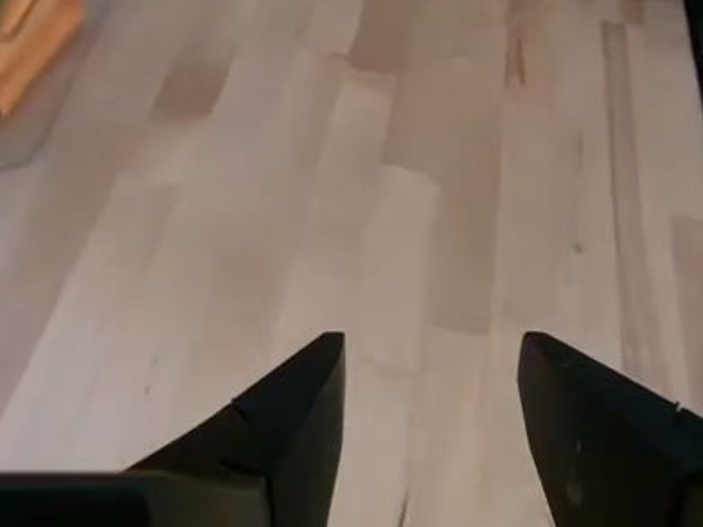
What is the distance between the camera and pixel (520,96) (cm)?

50.5 centimetres

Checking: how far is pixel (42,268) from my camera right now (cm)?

38.9 centimetres

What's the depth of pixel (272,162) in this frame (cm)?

44.6 centimetres

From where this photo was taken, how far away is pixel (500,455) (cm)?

35.1 centimetres

